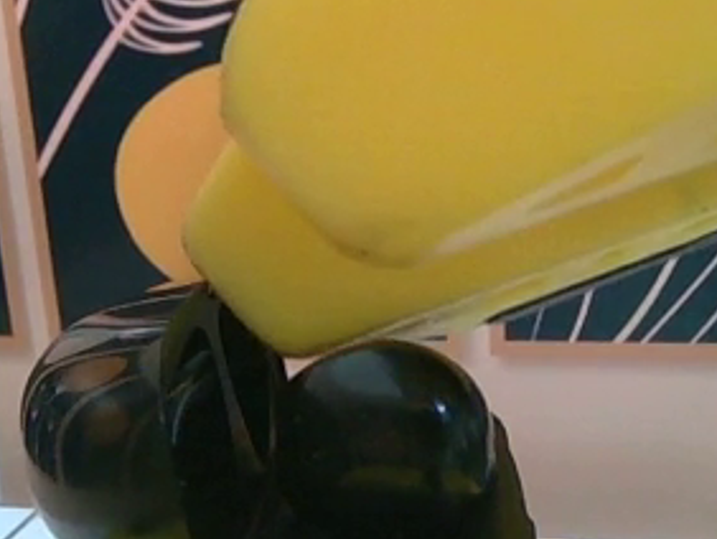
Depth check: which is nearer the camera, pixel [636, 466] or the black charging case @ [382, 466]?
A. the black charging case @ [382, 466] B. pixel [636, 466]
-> A
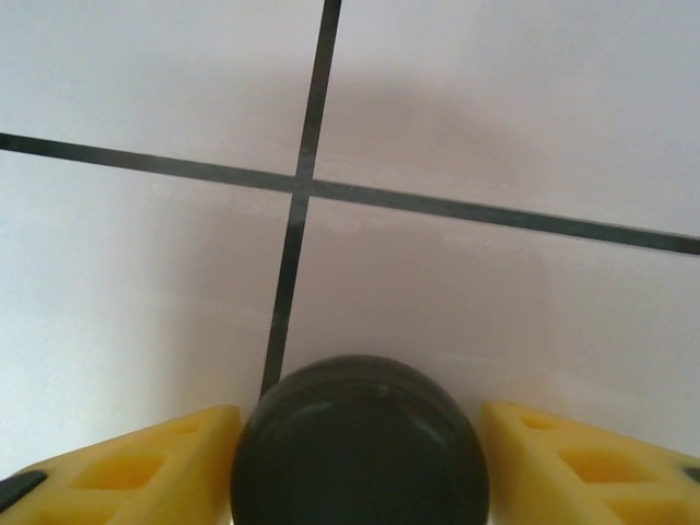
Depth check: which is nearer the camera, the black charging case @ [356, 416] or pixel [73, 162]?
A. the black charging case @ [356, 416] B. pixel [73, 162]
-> A
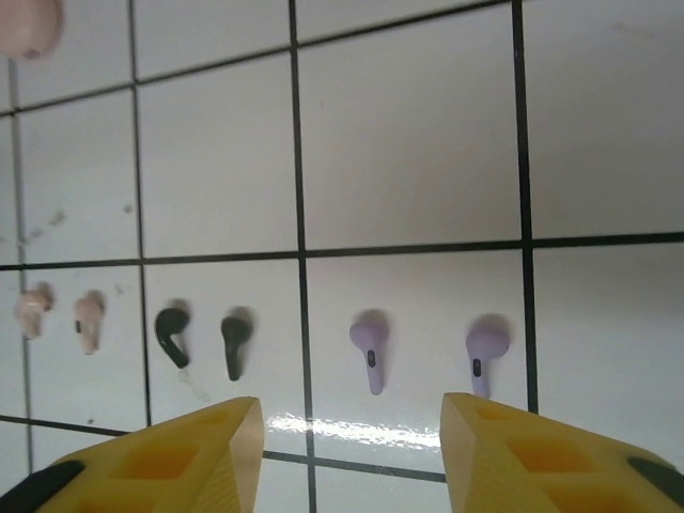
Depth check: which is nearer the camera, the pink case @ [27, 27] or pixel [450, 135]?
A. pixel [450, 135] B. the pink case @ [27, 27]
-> A
